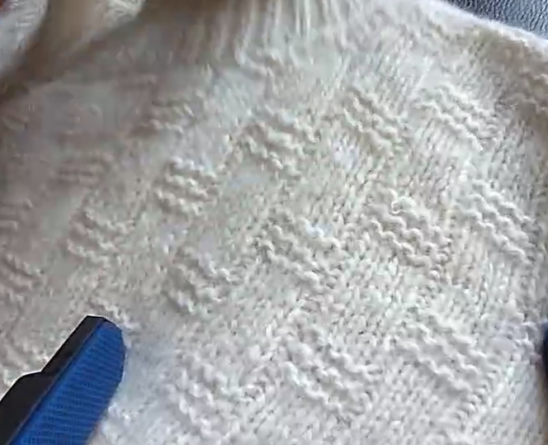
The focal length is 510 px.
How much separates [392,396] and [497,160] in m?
0.065

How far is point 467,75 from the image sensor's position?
134 millimetres

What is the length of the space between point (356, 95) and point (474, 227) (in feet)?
0.167

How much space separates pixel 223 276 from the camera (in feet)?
0.411

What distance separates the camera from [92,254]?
13.9 centimetres

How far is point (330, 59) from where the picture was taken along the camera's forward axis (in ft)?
0.486

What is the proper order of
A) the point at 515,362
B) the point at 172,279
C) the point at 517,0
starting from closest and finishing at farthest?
the point at 515,362
the point at 172,279
the point at 517,0

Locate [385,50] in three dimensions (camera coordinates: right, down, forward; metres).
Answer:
(0.033, -0.051, 0.145)

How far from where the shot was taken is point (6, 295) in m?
0.140

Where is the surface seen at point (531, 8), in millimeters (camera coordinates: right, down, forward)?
(93, -77, 157)

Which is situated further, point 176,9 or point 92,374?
point 176,9

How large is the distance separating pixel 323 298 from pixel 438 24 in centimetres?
9.2

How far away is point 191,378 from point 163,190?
5.4 centimetres

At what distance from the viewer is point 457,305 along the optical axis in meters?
0.109

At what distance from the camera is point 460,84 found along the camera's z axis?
13.4cm

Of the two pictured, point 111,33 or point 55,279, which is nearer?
point 55,279

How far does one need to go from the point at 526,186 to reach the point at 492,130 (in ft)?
0.060

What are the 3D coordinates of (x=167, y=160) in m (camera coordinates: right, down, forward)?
(-0.031, -0.018, 0.147)

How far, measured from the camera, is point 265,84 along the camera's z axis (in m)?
0.150

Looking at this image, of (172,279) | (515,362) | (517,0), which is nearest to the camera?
(515,362)

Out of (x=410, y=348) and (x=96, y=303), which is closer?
(x=410, y=348)

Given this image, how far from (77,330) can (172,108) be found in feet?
0.257

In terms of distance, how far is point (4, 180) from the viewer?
0.165 meters
